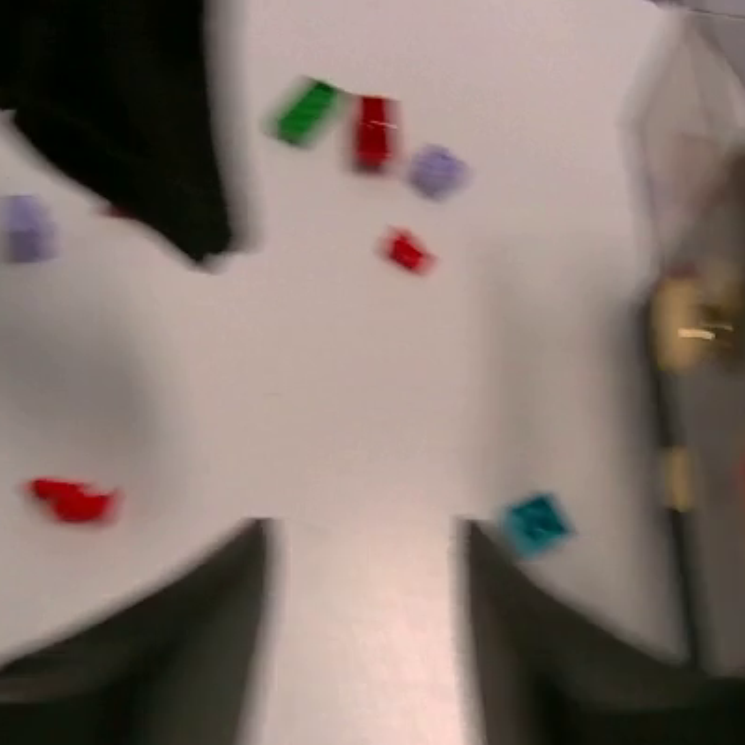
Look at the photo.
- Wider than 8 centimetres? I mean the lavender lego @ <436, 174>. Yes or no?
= no
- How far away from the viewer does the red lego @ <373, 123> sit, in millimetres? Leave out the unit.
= 567
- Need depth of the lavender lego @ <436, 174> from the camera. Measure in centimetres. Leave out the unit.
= 55.5
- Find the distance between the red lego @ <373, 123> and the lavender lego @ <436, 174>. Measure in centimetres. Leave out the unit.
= 6.7
